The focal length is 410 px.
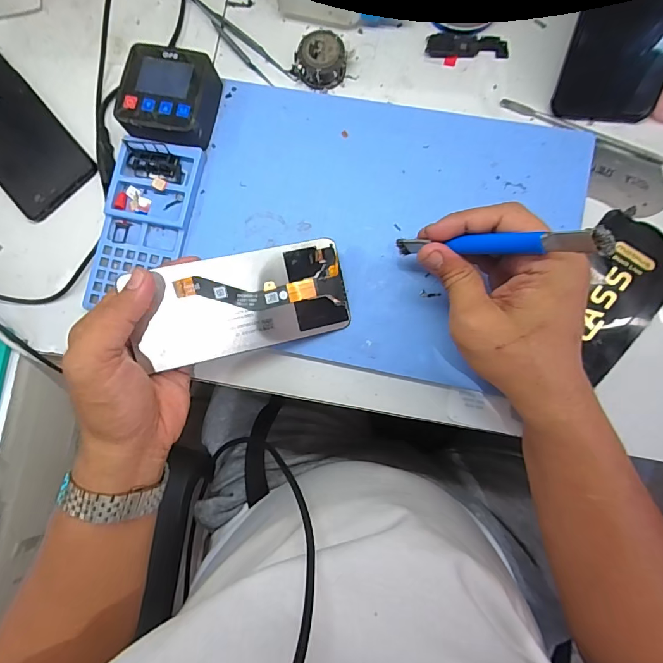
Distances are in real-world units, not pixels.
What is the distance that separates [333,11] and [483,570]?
0.463m

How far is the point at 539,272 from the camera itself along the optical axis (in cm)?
22.6

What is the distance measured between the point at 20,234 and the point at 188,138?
0.576ft

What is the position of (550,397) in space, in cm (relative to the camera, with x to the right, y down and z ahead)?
(12.8, 3.9, 24.1)

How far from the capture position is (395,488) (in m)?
0.367

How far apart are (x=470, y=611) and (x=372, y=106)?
39.4 centimetres

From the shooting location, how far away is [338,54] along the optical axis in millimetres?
343

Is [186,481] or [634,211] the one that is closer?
[634,211]

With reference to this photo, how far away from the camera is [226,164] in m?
0.350

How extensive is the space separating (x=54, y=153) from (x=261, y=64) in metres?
0.198

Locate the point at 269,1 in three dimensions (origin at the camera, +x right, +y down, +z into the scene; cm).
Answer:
(-5.7, -30.3, 37.7)

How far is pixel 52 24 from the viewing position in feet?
1.273

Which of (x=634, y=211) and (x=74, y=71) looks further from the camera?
(x=74, y=71)

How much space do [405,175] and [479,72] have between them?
119 mm

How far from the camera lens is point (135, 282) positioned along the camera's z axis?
251 millimetres

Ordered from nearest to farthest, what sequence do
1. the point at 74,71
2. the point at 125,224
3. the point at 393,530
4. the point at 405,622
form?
the point at 405,622 → the point at 393,530 → the point at 125,224 → the point at 74,71

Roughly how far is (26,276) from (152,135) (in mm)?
166

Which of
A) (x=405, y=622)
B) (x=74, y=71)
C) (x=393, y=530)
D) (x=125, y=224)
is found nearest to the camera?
(x=405, y=622)

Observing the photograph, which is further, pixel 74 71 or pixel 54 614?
pixel 74 71

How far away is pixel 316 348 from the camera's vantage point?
323 mm

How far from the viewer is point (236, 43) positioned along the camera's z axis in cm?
37.0

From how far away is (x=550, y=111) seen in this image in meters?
0.343

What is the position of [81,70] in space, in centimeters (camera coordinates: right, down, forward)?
(-23.0, -24.0, 37.9)
